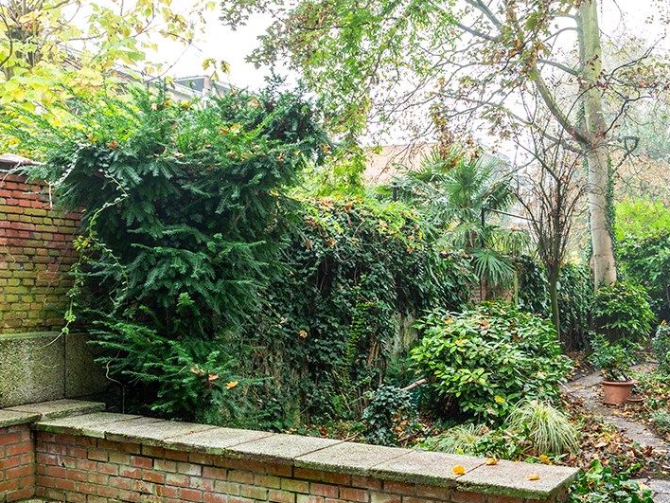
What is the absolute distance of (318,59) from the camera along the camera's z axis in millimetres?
9150

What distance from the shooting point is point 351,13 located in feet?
29.2

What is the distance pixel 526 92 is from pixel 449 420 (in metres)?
6.55

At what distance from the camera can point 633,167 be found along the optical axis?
18905 mm

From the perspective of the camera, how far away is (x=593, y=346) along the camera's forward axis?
11.9m

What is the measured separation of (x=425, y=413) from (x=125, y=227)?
3396 mm

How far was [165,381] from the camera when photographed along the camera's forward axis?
516 cm

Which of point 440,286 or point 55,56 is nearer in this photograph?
point 440,286

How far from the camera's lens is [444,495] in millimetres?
3273

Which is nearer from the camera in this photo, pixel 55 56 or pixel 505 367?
pixel 505 367

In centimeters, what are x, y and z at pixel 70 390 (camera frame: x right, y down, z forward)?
(-194, 109, 562)

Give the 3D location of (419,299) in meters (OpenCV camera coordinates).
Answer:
(1.06, 0.60, 8.31)

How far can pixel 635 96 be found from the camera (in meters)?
12.8

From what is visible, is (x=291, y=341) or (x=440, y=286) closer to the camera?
(x=291, y=341)

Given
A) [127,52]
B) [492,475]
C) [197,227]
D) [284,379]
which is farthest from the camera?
[127,52]

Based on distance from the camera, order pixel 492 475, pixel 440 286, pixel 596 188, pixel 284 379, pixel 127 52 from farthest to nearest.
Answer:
pixel 596 188 → pixel 127 52 → pixel 440 286 → pixel 284 379 → pixel 492 475

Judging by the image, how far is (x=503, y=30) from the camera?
7.42 metres

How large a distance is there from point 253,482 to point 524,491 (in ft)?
5.58

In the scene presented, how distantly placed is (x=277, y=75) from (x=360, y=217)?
2339 millimetres

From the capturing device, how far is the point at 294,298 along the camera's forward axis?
679cm

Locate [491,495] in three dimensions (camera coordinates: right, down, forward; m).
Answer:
(0.75, 1.18, 3.11)

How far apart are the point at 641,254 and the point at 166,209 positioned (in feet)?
40.0

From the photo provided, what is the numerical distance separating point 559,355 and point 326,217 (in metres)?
3.22
